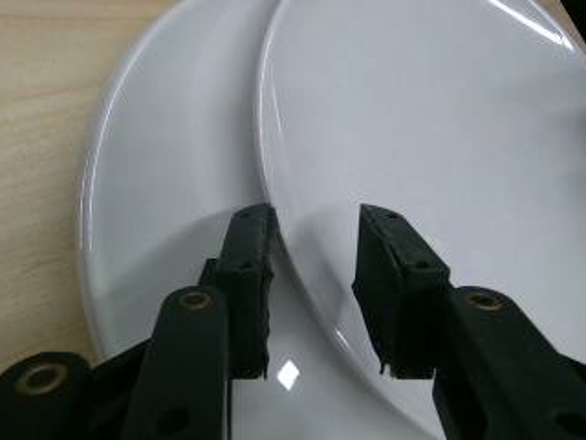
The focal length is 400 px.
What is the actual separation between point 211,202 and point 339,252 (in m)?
0.04

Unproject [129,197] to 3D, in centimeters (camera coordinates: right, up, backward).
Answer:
(-3.6, 0.5, -8.5)

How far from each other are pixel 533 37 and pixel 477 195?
0.10 m

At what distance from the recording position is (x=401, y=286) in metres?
0.07

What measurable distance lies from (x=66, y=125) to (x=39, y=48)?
25 mm

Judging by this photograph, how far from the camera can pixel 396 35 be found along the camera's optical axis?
0.16 meters

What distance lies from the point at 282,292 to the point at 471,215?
100 millimetres

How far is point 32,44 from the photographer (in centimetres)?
11.1

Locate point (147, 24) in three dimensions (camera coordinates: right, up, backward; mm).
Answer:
(-50, 67, -135)

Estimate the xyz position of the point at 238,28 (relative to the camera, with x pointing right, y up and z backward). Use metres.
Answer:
(-0.015, 0.053, -0.110)

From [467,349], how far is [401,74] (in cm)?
12.8

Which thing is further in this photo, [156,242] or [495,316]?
[156,242]

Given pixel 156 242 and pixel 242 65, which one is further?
pixel 242 65

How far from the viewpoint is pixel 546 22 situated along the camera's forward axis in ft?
0.65

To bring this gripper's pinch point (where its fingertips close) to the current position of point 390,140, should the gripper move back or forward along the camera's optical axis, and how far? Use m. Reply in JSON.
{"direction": "forward", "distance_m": 0.033}

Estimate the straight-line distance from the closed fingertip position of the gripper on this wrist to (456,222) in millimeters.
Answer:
70

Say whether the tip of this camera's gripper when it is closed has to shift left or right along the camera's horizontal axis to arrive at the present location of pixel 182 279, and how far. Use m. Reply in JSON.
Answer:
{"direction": "left", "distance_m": 0.032}

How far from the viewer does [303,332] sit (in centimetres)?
9.5

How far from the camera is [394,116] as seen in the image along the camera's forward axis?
0.15 metres

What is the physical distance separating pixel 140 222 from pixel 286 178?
0.04 meters

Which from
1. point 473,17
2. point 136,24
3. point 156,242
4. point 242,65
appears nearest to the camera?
point 156,242

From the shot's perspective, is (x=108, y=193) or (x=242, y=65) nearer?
(x=108, y=193)

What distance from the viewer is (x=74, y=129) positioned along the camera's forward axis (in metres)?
0.11

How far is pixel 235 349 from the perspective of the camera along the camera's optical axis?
0.07 metres

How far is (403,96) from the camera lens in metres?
0.16

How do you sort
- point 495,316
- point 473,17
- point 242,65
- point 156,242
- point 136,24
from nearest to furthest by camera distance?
point 495,316 < point 156,242 < point 242,65 < point 136,24 < point 473,17

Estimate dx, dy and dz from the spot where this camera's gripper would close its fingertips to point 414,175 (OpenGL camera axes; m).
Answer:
(0.039, 0.024, -0.035)
